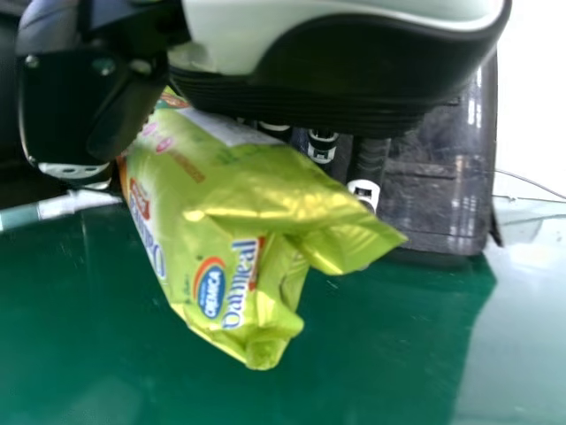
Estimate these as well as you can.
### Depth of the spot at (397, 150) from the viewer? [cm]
The depth is 18.4 cm.

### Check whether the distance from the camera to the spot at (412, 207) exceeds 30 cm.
no

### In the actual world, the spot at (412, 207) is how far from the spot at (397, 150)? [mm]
It's about 34 mm.

